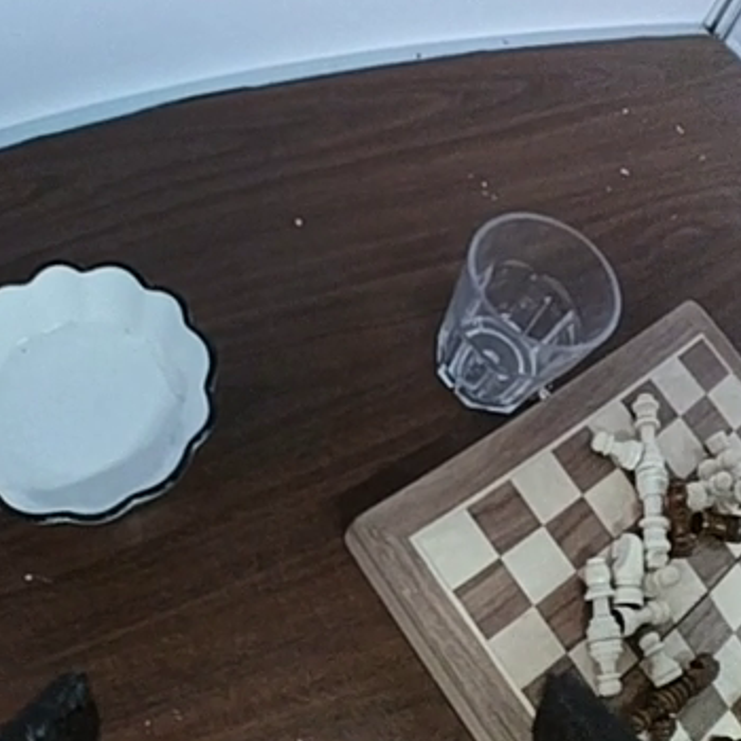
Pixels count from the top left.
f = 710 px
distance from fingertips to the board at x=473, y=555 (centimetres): 25.5
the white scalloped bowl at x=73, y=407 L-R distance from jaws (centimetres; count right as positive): -12.8
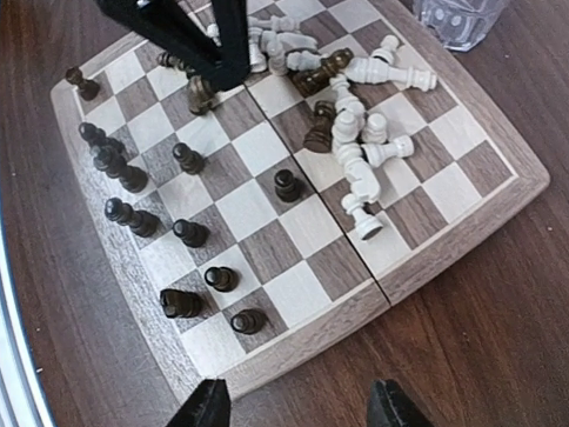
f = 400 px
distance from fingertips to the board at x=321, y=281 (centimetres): 14.0
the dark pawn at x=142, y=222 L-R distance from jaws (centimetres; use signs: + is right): -9.6
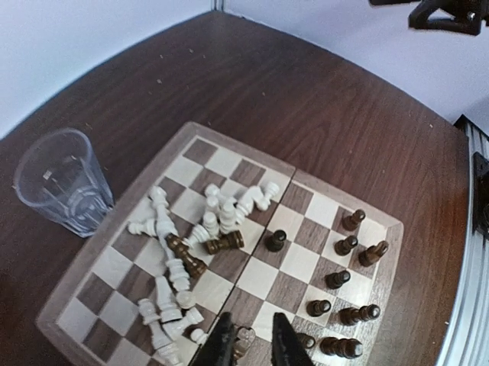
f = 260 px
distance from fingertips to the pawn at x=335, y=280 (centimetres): 13.8
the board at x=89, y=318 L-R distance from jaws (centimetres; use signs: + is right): -14.5
